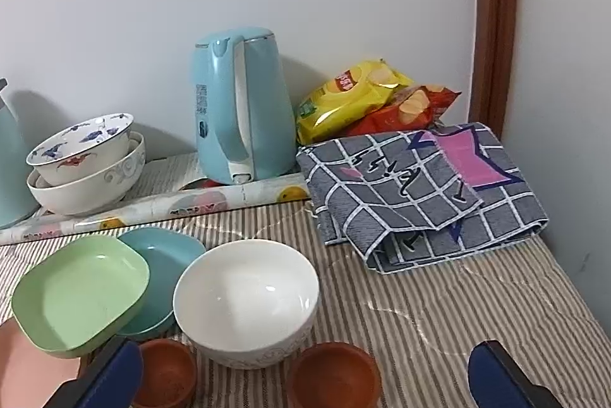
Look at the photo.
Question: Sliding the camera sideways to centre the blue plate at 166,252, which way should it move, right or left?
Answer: Left.

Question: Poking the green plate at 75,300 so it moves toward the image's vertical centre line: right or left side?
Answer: Left.

